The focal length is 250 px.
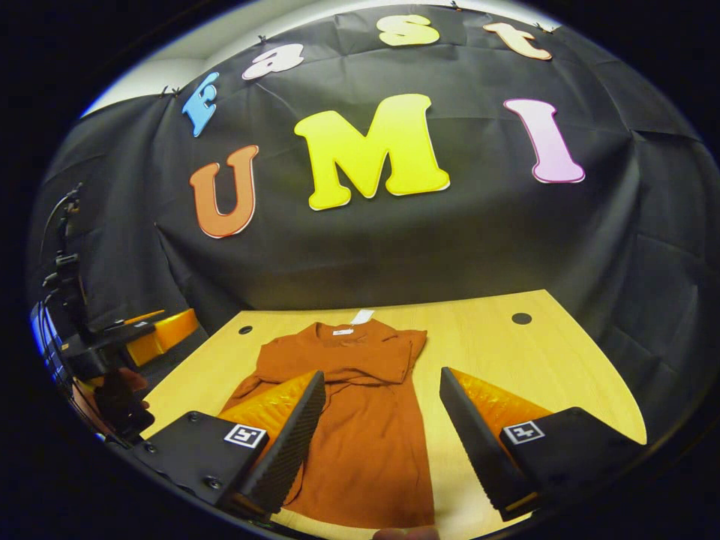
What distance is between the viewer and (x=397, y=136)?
49.5cm

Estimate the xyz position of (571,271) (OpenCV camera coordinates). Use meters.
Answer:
(0.645, -0.002, 0.528)

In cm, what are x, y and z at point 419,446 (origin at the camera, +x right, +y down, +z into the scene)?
(8.1, 30.0, 25.9)

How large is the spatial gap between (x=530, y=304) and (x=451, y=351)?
1.019 feet

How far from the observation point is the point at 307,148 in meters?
0.55

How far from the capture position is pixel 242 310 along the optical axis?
85.5cm

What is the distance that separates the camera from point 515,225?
517 mm

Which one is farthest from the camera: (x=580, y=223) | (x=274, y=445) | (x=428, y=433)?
(x=580, y=223)

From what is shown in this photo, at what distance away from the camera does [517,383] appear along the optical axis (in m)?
0.32

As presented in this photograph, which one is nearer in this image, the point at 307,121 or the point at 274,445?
the point at 274,445

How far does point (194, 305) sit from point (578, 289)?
1.40 m

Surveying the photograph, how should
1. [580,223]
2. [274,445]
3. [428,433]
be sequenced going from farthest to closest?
[580,223], [428,433], [274,445]

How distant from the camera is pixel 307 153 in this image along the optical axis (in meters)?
0.56

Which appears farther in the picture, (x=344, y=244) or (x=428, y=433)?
(x=344, y=244)

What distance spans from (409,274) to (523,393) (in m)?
0.44

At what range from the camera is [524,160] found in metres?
0.44

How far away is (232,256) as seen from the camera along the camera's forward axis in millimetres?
715

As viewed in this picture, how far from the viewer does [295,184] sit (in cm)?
59.5

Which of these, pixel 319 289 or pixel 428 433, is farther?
pixel 319 289

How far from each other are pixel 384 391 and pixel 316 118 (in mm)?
747

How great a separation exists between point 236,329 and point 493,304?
0.83 metres

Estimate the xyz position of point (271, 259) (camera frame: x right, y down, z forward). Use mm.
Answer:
(-270, -38, 696)

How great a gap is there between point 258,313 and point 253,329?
0.13m
